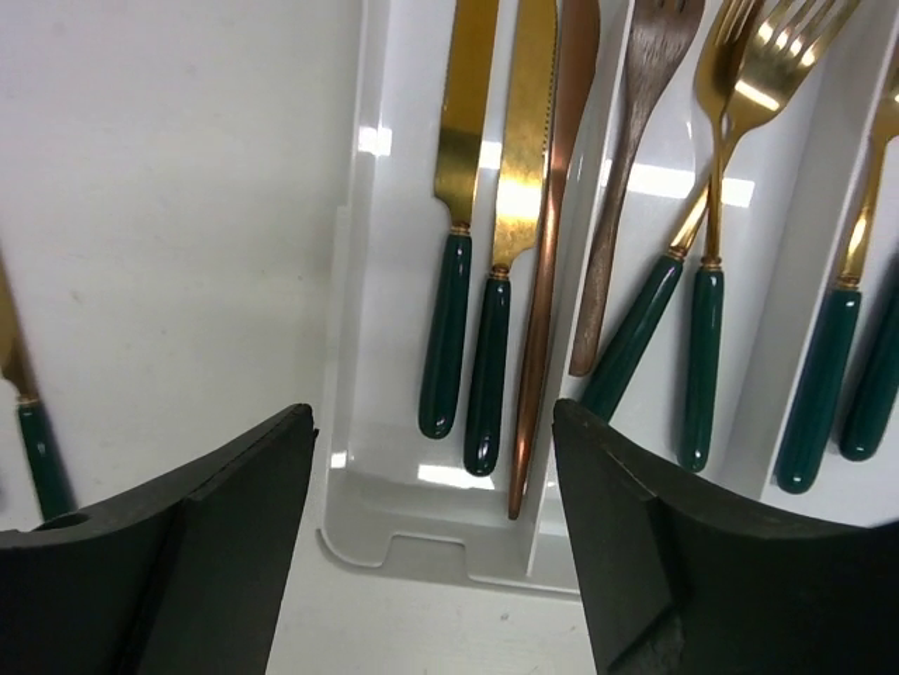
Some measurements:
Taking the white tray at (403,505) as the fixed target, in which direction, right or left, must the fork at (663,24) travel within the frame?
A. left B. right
A
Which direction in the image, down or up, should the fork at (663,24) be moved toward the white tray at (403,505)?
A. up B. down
B
